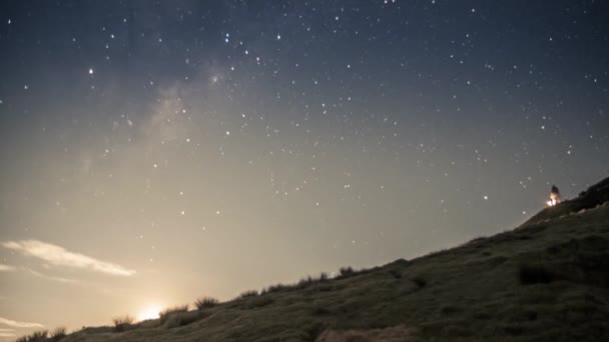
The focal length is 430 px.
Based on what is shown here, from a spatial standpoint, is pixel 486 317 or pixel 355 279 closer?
pixel 486 317

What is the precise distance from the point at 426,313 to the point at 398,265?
6.00 meters

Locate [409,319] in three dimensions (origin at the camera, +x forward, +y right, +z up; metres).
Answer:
(6.68, 1.62, -2.30)

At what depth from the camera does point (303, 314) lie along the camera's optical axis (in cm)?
862

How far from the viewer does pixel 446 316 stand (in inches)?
252

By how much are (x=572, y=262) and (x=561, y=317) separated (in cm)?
286

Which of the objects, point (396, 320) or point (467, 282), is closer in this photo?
point (396, 320)

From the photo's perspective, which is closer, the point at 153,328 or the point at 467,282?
the point at 467,282

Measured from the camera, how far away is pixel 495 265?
29.2 feet

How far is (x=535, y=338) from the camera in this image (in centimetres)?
498

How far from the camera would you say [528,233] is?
12852 mm

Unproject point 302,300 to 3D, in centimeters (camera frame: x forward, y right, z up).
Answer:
(1034, -4, -311)

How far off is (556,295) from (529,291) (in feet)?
1.37

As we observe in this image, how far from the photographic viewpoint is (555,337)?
492 cm

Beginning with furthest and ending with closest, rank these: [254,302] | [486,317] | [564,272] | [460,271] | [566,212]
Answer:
[566,212] > [254,302] > [460,271] > [564,272] > [486,317]

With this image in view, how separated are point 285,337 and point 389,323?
1.74 m

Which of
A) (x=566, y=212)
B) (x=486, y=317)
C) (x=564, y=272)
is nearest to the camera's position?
(x=486, y=317)

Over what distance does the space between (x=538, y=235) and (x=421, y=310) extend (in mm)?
6811

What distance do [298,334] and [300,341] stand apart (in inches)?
13.2

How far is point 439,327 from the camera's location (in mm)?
5984

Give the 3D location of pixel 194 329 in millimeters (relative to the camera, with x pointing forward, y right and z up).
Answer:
(10344, -2630, -3807)

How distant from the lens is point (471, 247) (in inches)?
491

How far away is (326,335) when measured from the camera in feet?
22.5
